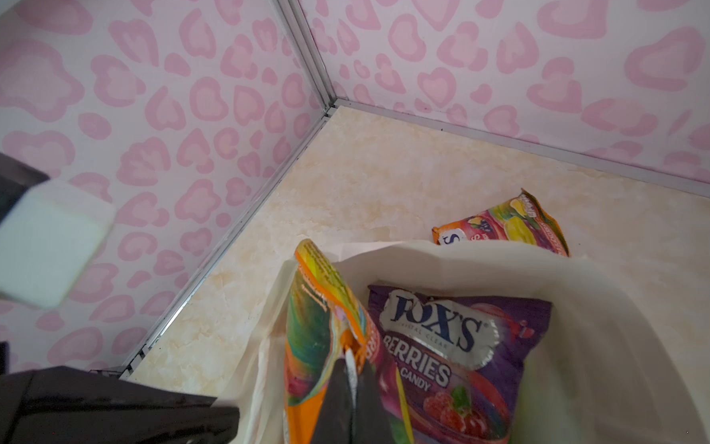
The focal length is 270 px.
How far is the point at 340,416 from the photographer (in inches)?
2.68

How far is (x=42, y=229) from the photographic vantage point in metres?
0.07

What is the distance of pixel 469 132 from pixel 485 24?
6.53 inches

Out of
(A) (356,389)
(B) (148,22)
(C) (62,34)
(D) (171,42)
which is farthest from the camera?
(D) (171,42)

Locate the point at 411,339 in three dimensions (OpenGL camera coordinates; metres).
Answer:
(0.039, -0.075, -0.185)

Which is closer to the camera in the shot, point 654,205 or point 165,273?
point 654,205

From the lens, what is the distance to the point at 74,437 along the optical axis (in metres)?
0.09

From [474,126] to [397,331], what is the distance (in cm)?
43.5

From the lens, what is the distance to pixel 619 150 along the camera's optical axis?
0.39m

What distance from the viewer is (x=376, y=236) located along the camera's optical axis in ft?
1.47

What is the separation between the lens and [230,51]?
487 mm

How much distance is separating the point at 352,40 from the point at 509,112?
1.023 ft

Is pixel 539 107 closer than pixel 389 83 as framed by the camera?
Yes

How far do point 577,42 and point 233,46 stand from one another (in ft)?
1.72

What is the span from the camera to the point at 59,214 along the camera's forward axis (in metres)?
0.07

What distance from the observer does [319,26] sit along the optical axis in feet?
1.76

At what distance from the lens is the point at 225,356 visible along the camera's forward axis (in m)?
0.43

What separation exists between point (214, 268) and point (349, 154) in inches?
13.54

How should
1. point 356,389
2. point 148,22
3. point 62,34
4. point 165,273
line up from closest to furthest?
1. point 356,389
2. point 62,34
3. point 148,22
4. point 165,273

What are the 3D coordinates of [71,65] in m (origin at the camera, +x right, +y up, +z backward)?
(-0.380, 0.196, -0.349)

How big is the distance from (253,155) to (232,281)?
270mm

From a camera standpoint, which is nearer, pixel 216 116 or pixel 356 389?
pixel 356 389

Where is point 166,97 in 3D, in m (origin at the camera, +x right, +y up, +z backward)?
(-0.317, 0.194, -0.441)
